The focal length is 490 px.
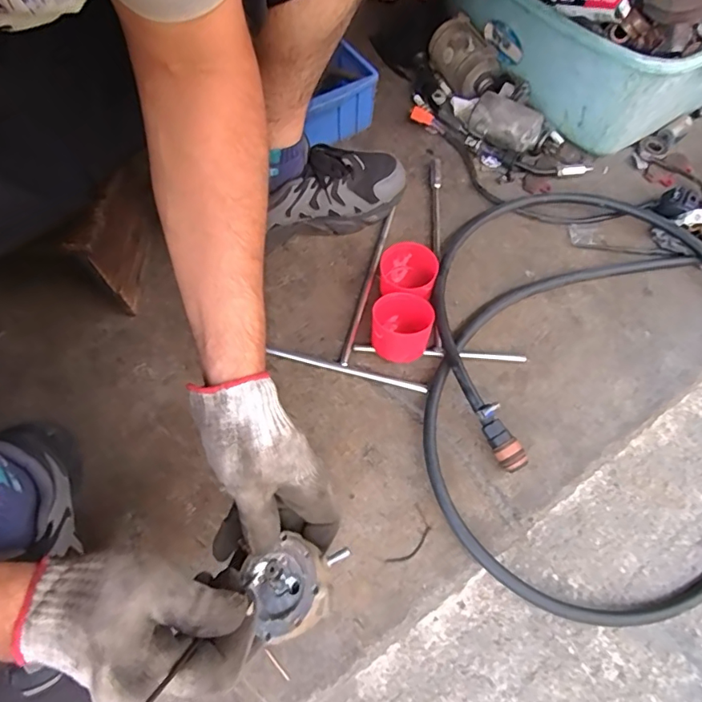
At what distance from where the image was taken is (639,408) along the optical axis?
55.1cm

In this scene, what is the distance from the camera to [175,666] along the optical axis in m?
0.259

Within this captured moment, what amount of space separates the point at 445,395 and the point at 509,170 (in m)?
0.370

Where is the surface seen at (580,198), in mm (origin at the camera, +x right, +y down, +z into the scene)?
(322, -214, 688)

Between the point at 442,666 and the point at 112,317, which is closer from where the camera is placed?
the point at 442,666

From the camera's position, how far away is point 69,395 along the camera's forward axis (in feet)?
1.794

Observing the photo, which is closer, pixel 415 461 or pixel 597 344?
pixel 415 461

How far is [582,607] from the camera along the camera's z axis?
46.8cm

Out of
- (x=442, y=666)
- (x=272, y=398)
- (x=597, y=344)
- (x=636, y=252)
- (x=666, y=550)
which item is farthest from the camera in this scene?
(x=636, y=252)

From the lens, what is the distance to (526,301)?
613 mm

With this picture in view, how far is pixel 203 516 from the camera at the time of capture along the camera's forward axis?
488mm

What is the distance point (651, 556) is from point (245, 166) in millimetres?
532

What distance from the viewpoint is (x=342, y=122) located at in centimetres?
71.7

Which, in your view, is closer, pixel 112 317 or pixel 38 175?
pixel 38 175

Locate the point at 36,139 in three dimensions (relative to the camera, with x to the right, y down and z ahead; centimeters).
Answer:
(-23.6, -15.9, 36.7)

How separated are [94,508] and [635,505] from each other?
21.96 inches

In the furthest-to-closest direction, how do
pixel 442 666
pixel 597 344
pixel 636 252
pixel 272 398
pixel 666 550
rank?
pixel 636 252, pixel 597 344, pixel 666 550, pixel 442 666, pixel 272 398

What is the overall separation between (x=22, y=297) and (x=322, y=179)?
0.402 m

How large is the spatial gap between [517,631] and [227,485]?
0.328 m

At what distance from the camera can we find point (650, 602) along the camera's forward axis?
481 mm

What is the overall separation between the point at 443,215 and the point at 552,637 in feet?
1.662

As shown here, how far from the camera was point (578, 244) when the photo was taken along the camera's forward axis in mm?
655

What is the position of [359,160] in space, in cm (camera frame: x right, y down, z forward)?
(1.1, -24.6, 63.4)
